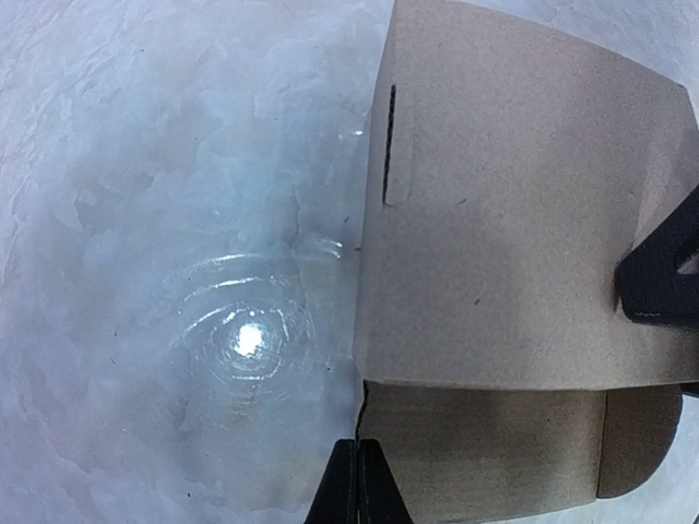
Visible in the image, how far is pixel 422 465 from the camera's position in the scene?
0.393 feet

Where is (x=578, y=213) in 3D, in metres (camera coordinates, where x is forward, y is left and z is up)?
(0.078, -0.052, 0.011)

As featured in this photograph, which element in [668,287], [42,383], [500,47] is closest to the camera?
[668,287]

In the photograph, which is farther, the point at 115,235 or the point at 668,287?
the point at 115,235

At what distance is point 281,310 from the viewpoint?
0.134 metres

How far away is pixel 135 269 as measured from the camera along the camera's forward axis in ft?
0.436

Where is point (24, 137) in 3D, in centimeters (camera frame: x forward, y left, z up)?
(13.9, 16.6, 6.4)

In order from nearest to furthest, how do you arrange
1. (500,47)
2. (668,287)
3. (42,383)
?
(668,287)
(500,47)
(42,383)

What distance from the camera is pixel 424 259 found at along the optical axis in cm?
7.5

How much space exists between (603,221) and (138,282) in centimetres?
15.2

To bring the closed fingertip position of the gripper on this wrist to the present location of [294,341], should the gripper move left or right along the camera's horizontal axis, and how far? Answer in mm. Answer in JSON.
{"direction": "left", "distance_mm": 21}

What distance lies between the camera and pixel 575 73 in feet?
0.277

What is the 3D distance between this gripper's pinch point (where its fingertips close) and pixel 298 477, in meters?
0.045

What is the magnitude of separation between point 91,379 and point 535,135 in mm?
171

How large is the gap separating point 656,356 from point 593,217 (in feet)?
0.131

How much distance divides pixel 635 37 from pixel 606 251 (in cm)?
21.3

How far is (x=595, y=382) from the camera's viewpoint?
0.073 metres

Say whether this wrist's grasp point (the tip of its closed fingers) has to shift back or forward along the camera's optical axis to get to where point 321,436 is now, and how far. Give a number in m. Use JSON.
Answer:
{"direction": "forward", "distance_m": 0.033}

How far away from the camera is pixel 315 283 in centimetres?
13.6

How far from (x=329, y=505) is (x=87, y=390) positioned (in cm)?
11.8

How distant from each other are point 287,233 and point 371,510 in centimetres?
9.9

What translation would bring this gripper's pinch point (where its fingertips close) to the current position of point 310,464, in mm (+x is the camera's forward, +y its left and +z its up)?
(31, 16, -22)

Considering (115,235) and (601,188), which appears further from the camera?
(115,235)

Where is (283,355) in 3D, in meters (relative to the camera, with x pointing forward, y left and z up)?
(0.131, 0.024, -0.032)

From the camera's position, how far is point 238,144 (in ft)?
0.470

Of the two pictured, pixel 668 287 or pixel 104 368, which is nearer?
pixel 668 287

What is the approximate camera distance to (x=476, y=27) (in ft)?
0.278
